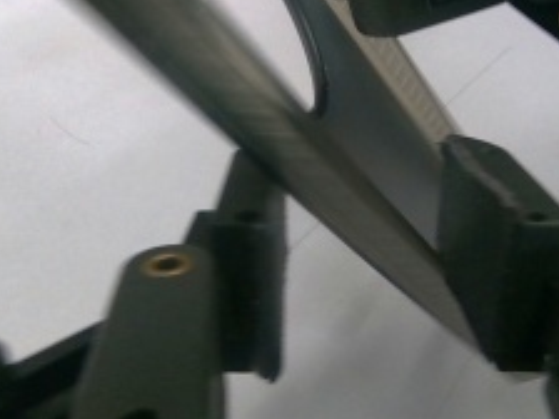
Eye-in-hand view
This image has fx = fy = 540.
Point (370, 278) and point (515, 278): which is further from the camera?
point (370, 278)
In this picture, how far from the camera is point (136, 250) (millimeters)? No need to be exact. Just the number.
219
Tell me if point (81, 175) is nearer to the camera than 300 millimetres.
yep
